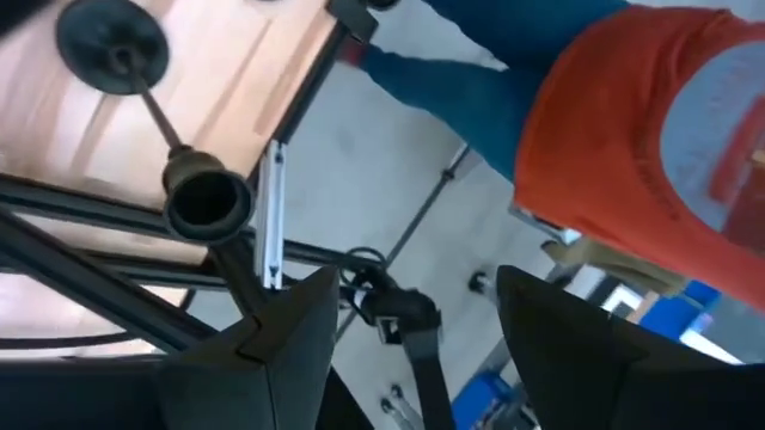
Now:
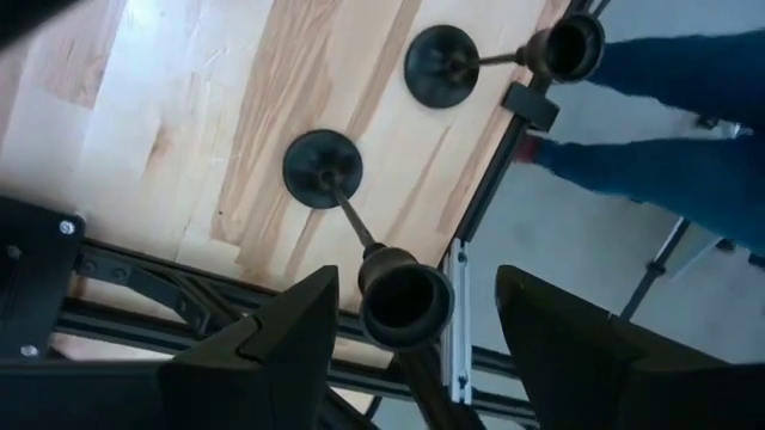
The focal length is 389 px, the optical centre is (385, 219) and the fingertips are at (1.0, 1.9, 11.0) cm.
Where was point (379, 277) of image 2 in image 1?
[185, 179]
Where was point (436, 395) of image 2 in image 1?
[250, 284]
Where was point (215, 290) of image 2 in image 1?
out of view
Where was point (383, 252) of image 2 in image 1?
[189, 155]
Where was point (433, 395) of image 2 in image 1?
[246, 284]
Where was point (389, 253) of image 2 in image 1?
[195, 157]
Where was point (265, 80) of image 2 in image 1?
out of view
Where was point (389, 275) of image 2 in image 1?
[195, 178]
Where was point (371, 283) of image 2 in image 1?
[176, 184]
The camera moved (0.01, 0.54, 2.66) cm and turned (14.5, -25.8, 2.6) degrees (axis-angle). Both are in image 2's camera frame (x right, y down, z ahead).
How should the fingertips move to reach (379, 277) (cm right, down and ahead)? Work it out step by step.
In image 1: (185, 179)
Lens distortion: small
With the camera's turn undone = (185, 179) rotated by (-14.5, 25.8, -2.6) degrees = (376, 283)
Shift in y = 283 - 277 = 6 px, too small to triangulate
Depth by eye ≈ 13.0 cm
Right of the camera = (x - centre x) * depth / focal length = (379 - 385) * 13.0 / 389 = -0.2 cm
Down from the camera = (y - centre y) * depth / focal length = (277 - 219) * 13.0 / 389 = 1.9 cm
From the fingertips = (right, down, depth) - fingertips = (-0.2, 1.9, 13.0) - (1.0, 1.9, 11.0) = (-1.2, 0.0, 2.0) cm
Between the fingers? no
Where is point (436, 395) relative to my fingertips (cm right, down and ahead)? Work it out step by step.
In image 1: (250, 284)
Lens distortion: small
With the camera's turn undone = (250, 284) rotated by (-14.5, 25.8, -2.6) degrees = (434, 390)
Shift in y = 390 - 395 = -5 px, too small to triangulate
Depth by eye ≈ 33.2 cm
Right of the camera ≈ 4.4 cm
Down from the camera ≈ 15.2 cm
From the fingertips = (right, down, depth) - fingertips = (4.4, 15.2, 33.2) - (1.0, 1.9, 11.0) = (3.4, 13.3, 22.2) cm
Between the fingers? no
